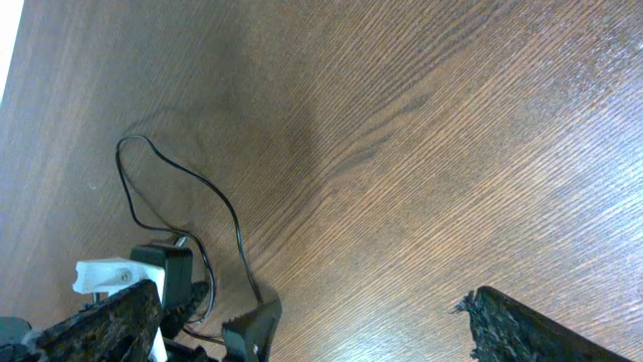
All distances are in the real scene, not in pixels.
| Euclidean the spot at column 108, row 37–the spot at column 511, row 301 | 415 mm |
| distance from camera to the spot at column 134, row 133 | 352 mm |
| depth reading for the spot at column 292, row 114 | 269 mm |
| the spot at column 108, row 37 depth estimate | 340 mm |
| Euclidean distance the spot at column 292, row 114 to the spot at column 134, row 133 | 198 mm |
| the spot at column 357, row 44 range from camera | 236 mm |
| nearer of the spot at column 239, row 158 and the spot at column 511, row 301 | the spot at column 511, row 301 |
